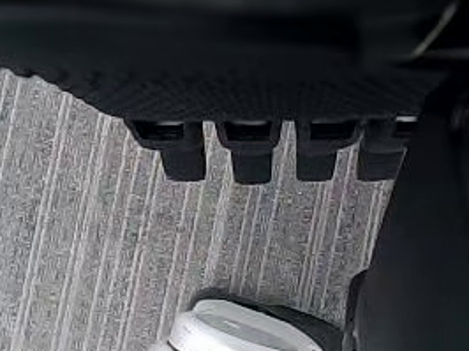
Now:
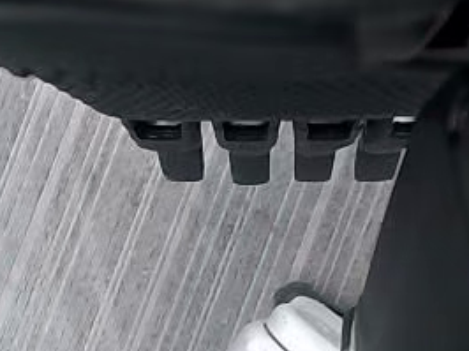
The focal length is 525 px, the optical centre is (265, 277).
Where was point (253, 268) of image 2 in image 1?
[165, 274]
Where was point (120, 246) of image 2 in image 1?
[23, 275]
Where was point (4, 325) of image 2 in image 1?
out of view
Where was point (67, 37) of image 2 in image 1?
on the gripper
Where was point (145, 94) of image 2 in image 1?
on the gripper
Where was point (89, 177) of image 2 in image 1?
out of view
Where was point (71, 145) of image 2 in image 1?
out of view
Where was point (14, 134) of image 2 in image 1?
out of view
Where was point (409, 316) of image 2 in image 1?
on the gripper
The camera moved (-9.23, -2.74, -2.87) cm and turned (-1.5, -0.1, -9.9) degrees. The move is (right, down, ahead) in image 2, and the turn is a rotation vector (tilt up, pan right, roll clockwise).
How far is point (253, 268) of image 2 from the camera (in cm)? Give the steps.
Match in image 1: (165, 274)
Lens distortion: small
Corrected for the turn = (165, 274) rotated by (1.5, 0.1, 9.9) degrees = (169, 243)
Parallax in x = 169 - 253 = -84 px
Pixels from centre = 169 - 265 = -96 px
Depth = (focal length * move right - pixels from centre * move ahead) / parallax = (525 * (-9.23) - (-96) * (-2.87)) / (-84) = (-4845.75 - 275.52) / (-84) = -5121.27 / (-84) = 61.0 cm
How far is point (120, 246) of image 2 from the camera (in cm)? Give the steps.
Match in image 1: (23, 275)
Lens distortion: small
Corrected for the turn = (23, 275) rotated by (1.5, 0.1, 9.9) degrees = (29, 220)
Parallax in x = 29 - 120 = -91 px
Pixels from centre = 29 - 265 = -236 px
Depth = (focal length * move right - pixels from centre * move ahead) / parallax = (525 * (-9.23) - (-236) * (-2.87)) / (-91) = (-4845.75 - 677.32) / (-91) = -5523.07 / (-91) = 60.7 cm
